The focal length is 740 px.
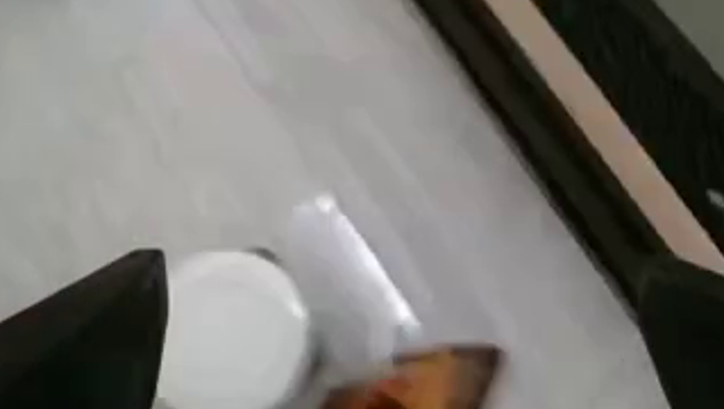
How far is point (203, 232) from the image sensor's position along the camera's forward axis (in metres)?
0.307

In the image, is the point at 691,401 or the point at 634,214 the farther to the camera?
the point at 634,214

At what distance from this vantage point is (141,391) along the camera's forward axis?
9.5 centimetres

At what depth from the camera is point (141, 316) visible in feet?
0.311

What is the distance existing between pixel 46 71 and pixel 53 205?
0.061 meters

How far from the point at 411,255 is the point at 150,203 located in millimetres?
112

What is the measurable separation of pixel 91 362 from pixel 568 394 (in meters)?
0.256

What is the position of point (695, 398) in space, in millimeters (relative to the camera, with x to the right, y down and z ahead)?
(42, 24, 95)

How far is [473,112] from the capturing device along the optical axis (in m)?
0.323

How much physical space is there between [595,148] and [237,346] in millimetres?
184

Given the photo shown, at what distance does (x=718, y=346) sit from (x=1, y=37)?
1.046 ft

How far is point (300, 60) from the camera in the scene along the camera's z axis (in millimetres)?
323

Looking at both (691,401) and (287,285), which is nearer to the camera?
(691,401)

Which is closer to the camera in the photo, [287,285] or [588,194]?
[287,285]

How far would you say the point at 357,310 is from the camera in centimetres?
30.6

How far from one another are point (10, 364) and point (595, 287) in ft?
0.905

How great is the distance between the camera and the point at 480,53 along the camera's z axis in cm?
32.5

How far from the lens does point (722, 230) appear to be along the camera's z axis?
0.323 metres

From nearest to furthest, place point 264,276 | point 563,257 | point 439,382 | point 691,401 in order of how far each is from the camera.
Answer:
point 691,401, point 264,276, point 439,382, point 563,257

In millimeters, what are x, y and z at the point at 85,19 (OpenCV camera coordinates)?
(-125, -83, 321)

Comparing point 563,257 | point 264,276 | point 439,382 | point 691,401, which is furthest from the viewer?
point 563,257

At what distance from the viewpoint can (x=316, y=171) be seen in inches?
12.39

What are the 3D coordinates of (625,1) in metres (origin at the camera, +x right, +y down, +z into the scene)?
(0.129, -0.100, 0.356)
